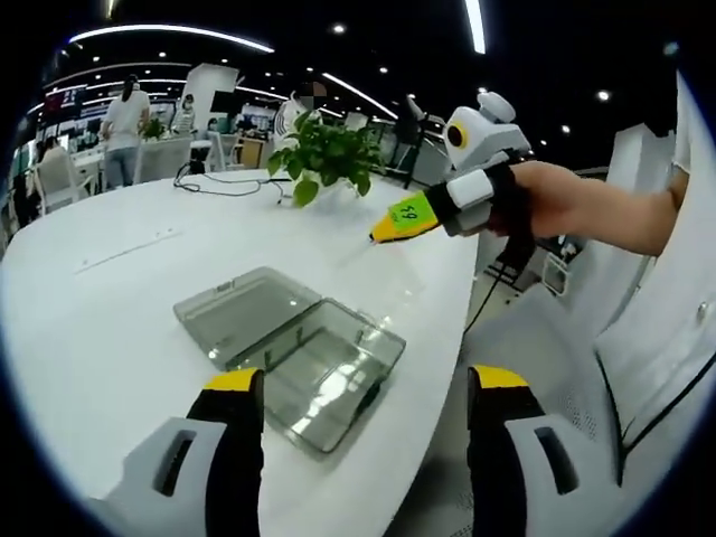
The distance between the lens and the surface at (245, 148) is 383.0 cm.
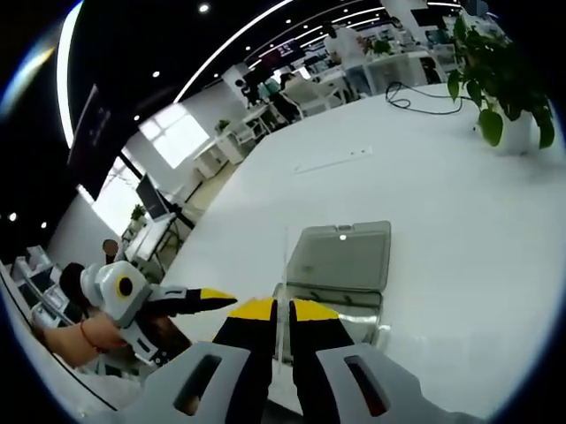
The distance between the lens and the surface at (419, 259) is 21.9 cm.
